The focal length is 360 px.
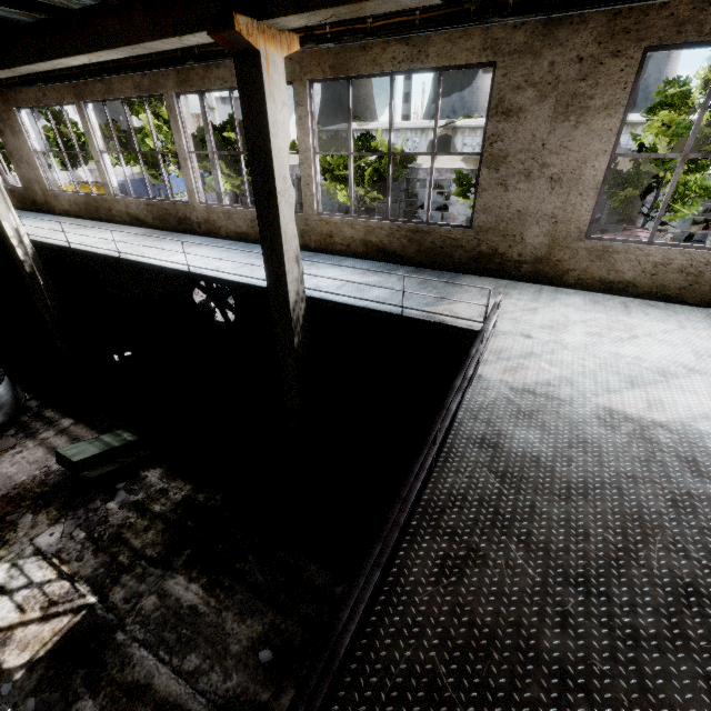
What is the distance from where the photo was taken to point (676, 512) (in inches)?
109

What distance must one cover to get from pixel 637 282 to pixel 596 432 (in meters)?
4.27

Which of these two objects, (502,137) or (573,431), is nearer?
(573,431)

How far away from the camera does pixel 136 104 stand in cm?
3088

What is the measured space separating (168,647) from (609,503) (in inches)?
252

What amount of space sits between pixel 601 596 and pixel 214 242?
35.5 feet

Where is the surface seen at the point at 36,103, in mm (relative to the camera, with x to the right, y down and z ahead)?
(-10472, -8250, 11656)

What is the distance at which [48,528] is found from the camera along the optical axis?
711cm

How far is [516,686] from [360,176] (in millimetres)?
25557

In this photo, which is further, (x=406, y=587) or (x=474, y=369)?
(x=474, y=369)

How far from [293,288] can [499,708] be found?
5628 mm

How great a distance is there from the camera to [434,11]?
577 centimetres

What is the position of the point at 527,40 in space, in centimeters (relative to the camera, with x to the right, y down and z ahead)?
(265, -486, 549)

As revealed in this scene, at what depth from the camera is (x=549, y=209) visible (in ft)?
20.9

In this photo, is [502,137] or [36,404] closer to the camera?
[502,137]

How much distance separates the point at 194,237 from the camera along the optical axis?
35.5ft

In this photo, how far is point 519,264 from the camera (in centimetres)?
703

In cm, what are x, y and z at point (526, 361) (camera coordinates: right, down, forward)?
(223, 8, 465)

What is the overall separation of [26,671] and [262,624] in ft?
11.1

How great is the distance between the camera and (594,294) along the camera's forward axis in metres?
6.55

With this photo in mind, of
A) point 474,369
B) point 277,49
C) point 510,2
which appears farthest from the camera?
point 510,2

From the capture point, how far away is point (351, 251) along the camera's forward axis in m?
8.66

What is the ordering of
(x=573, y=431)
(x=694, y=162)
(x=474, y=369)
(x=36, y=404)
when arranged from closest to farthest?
1. (x=573, y=431)
2. (x=474, y=369)
3. (x=36, y=404)
4. (x=694, y=162)
